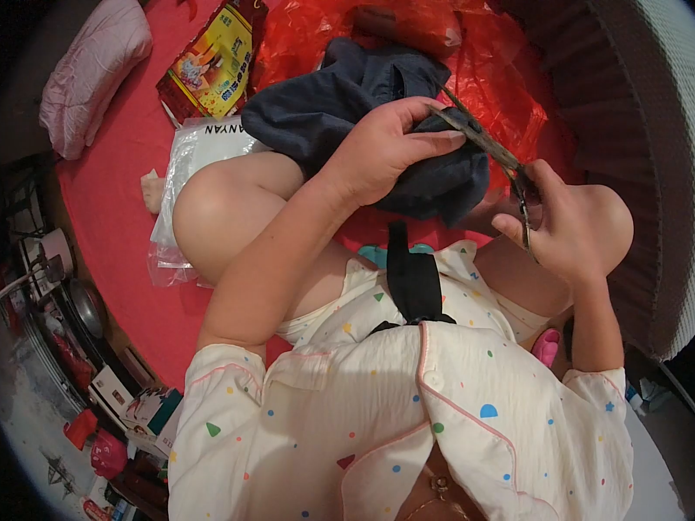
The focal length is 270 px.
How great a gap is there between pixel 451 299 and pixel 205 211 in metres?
0.29

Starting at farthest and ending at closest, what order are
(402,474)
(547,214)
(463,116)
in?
(547,214), (463,116), (402,474)

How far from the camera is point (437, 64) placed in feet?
1.63

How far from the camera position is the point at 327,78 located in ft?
1.18

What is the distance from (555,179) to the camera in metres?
0.20

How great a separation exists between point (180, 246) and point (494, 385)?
13.35 inches

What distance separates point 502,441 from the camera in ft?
0.40

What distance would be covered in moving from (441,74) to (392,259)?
0.51m

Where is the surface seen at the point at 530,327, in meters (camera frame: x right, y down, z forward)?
(0.292, 0.109, 0.348)

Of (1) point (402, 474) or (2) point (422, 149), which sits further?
(2) point (422, 149)

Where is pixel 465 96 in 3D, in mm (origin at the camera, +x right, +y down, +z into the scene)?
(295, -432, 552)

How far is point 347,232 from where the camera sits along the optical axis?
0.72 meters

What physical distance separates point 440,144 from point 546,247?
143 mm

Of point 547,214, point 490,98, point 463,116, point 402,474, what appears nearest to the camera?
point 402,474

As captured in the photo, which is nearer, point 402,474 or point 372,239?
point 402,474

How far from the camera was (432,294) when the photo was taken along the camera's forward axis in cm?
28.4

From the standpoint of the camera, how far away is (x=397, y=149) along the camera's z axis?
0.20 meters

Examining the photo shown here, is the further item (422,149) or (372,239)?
(372,239)

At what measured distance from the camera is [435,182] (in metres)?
0.23

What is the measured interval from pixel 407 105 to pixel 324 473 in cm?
29.8

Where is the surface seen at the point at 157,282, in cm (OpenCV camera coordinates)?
(-52.5, 5.8, 59.6)

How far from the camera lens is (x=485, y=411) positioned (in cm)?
15.5

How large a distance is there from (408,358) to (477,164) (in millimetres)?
172
